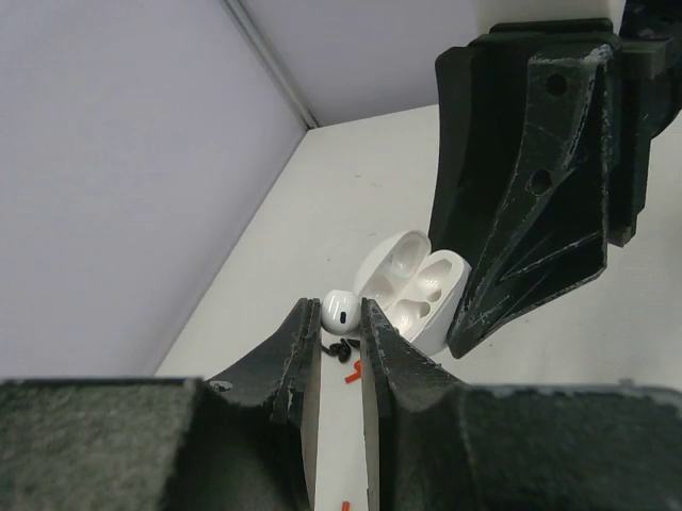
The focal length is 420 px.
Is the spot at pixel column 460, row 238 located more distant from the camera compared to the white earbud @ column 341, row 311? Yes.
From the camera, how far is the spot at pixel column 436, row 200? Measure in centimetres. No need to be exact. 19 cm.
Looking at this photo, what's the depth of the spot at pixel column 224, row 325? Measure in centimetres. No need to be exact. 64 cm.
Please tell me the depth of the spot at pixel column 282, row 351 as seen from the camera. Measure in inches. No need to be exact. 4 in.
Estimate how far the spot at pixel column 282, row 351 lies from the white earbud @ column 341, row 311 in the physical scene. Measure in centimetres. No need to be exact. 5 cm.
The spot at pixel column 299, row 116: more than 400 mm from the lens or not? Yes.
